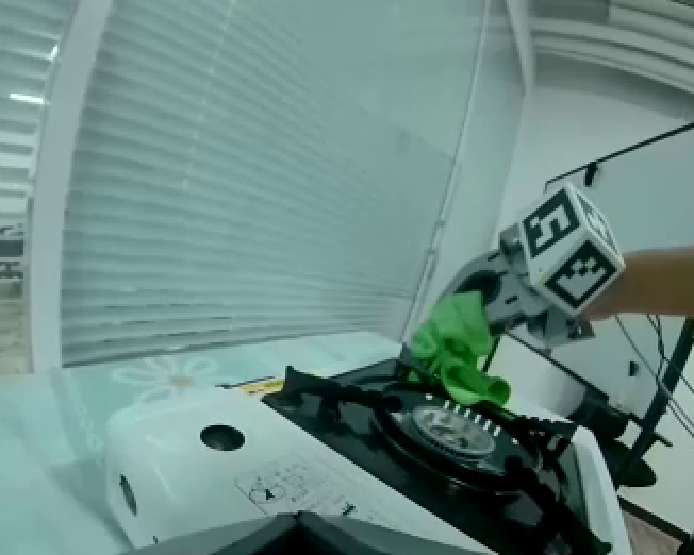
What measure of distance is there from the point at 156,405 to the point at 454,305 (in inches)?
11.47

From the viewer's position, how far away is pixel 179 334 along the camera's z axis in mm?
434

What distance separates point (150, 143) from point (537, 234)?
0.421m

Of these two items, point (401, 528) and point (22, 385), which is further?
point (22, 385)

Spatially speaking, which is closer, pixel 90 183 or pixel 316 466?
pixel 316 466

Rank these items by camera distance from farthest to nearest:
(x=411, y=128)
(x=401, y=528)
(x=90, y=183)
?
(x=411, y=128)
(x=90, y=183)
(x=401, y=528)

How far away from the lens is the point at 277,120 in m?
0.502

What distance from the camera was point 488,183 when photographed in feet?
5.357

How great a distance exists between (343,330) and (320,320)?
0.126 meters

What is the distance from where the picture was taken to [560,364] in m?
1.382

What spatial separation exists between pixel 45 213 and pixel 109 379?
0.189 m

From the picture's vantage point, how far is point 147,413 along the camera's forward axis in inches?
5.31

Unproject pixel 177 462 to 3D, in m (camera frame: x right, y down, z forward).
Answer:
(-0.073, 0.079, 0.110)

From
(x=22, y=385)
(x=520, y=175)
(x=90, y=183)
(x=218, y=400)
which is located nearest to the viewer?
(x=218, y=400)

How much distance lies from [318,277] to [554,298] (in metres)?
0.493

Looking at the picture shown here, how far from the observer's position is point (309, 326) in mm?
720

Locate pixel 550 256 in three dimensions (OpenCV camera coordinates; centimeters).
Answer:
(16.6, -2.3, 25.5)

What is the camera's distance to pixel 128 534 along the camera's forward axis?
109 millimetres

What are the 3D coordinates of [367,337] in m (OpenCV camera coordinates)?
(0.054, 0.150, 0.814)

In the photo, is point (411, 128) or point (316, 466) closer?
point (316, 466)

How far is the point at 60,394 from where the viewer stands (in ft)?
0.720

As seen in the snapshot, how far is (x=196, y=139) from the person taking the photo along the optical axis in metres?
0.396

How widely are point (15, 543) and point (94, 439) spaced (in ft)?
0.368
